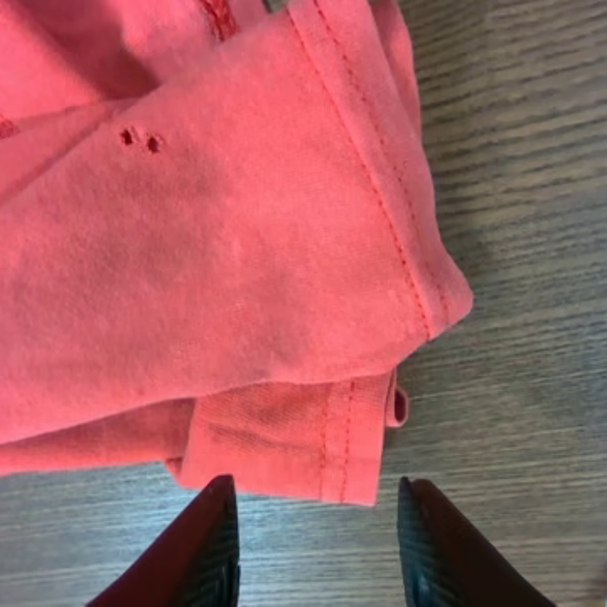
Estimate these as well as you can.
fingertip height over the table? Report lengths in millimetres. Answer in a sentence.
I'd estimate 61 mm.
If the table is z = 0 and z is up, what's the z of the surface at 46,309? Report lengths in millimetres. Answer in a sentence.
It's 29 mm up.
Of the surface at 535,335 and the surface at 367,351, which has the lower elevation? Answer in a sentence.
The surface at 535,335 is lower.
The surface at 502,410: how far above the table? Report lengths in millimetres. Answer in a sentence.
It's 0 mm up.
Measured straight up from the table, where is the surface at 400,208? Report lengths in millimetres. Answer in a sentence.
Its height is 26 mm.
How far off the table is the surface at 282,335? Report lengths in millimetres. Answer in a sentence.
Its height is 24 mm.
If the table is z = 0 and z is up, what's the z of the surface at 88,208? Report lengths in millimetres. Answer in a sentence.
Its height is 26 mm.
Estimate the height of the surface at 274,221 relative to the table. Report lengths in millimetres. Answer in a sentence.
Its height is 24 mm.
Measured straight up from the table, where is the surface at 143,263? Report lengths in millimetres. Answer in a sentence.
It's 25 mm up.
